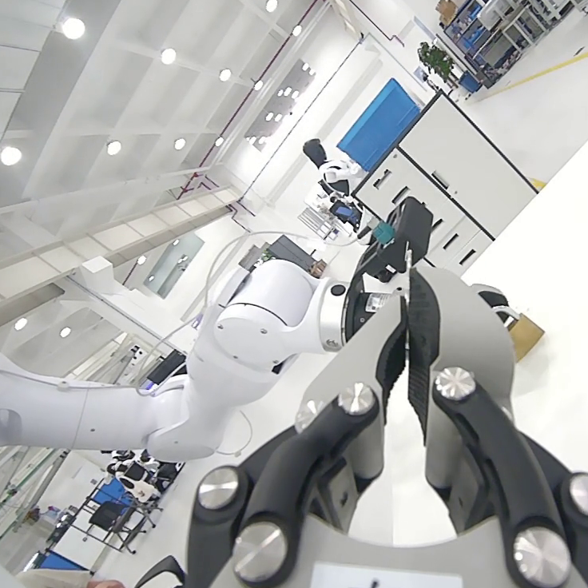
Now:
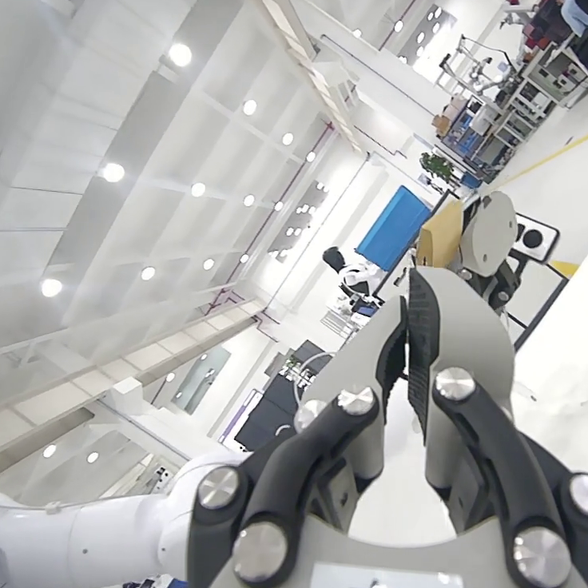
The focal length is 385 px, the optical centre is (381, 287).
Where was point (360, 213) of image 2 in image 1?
[347, 104]
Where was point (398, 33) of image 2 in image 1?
out of view
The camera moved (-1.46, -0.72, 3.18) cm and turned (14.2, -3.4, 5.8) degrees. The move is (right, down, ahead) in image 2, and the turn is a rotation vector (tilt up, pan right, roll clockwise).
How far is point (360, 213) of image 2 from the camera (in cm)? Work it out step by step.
Match in image 1: (347, 104)
Lens distortion: small
Without the rotation = (347, 104) rotated by (-14.2, 3.4, -5.8) degrees = (360, 214)
Disparity in y = 214 - 213 = 1 px, too small to triangulate
Estimated depth ~ 695.7 cm
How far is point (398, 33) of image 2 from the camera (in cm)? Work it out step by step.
Match in image 1: out of view, so can't triangulate
Estimated depth ~ 674.1 cm
